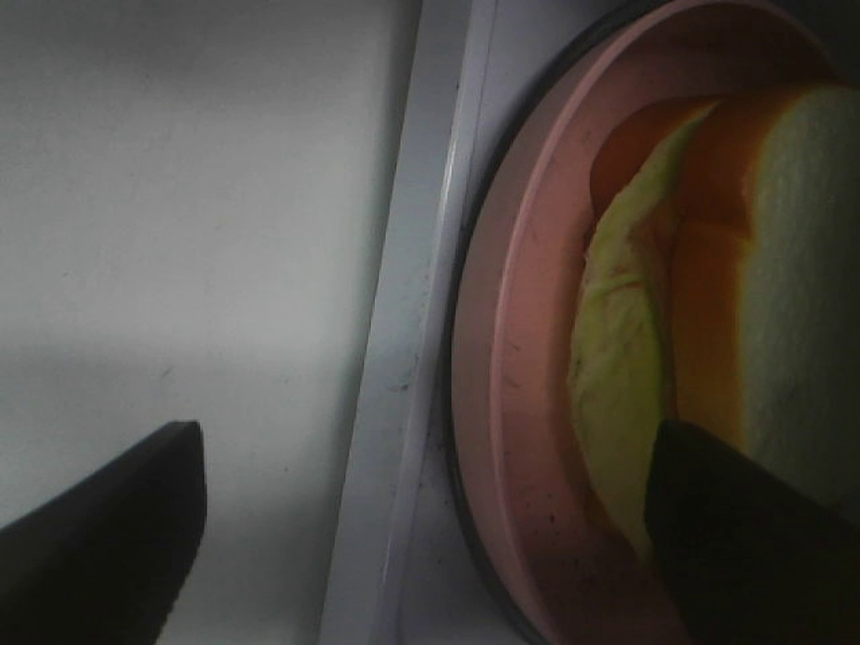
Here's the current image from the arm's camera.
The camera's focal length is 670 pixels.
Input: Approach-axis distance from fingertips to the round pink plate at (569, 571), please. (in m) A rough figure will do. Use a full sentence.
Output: Only counting the approach direction, the round pink plate at (569, 571) is forward of the fingertip plane by 0.06 m.
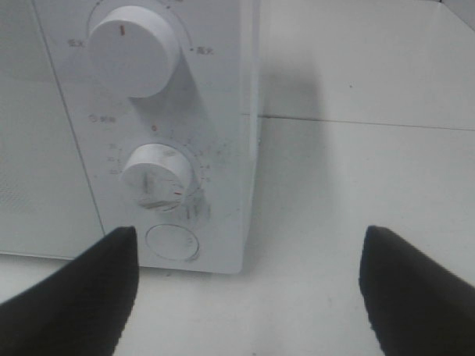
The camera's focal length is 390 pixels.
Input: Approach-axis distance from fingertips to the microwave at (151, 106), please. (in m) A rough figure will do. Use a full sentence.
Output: Only counting the approach direction, the microwave at (151, 106) is forward of the fingertip plane by 0.10 m.
